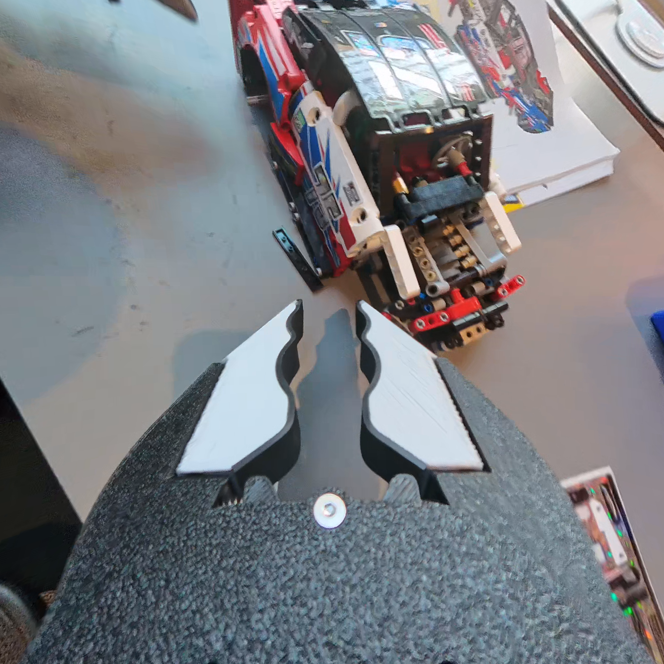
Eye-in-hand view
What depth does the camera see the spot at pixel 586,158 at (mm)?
266 mm or so.

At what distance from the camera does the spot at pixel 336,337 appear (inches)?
Maybe 7 in.

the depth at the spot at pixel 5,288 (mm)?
About 141 mm from the camera.

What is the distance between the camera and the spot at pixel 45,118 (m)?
Looks like 0.17 m.

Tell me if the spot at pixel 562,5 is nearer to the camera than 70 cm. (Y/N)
Y

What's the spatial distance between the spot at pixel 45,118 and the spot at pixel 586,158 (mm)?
Roughly 428 mm in a straight line.

